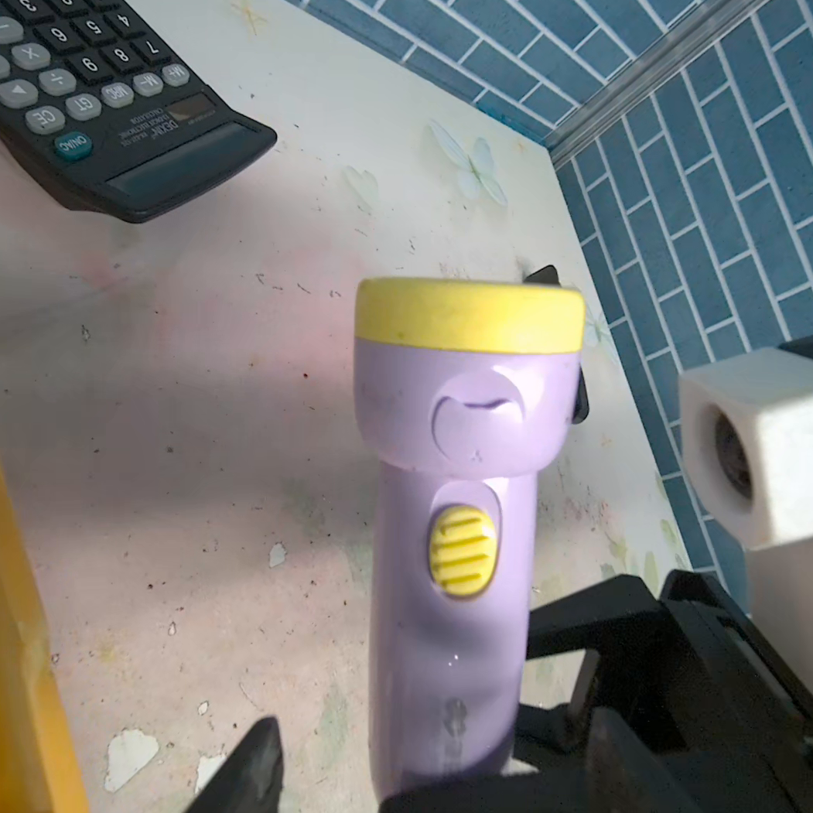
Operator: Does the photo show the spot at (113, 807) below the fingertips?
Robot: yes
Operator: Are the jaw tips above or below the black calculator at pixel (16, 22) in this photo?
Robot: below
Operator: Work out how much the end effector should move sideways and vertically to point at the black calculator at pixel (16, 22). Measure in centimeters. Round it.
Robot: 20 cm left, 14 cm up
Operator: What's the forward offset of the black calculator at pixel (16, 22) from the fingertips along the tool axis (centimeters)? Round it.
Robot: 23 cm
